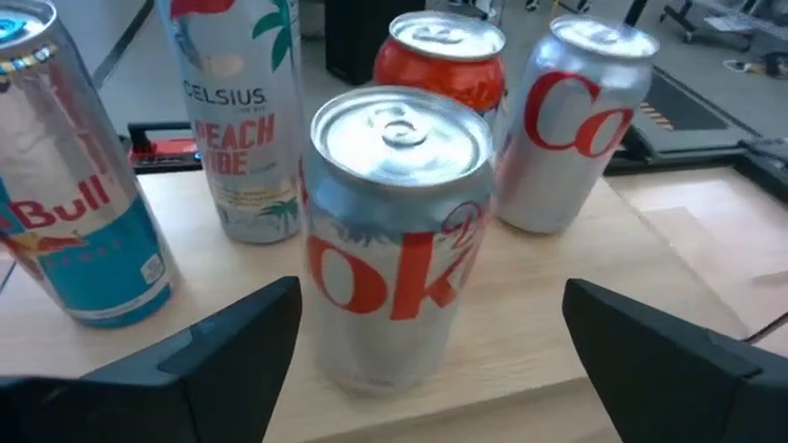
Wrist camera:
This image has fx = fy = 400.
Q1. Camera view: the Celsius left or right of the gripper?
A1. Pretty sure it's left.

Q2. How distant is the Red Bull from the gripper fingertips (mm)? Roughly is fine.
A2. Approximately 137 millimetres.

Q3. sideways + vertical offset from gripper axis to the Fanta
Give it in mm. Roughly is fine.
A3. That's 8 millimetres to the right and 63 millimetres up.

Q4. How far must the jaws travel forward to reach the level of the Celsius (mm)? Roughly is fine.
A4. Something like 92 millimetres.

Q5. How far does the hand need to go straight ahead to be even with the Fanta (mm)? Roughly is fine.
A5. Looks like 92 millimetres.

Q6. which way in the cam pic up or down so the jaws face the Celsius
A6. Up from the camera's view.

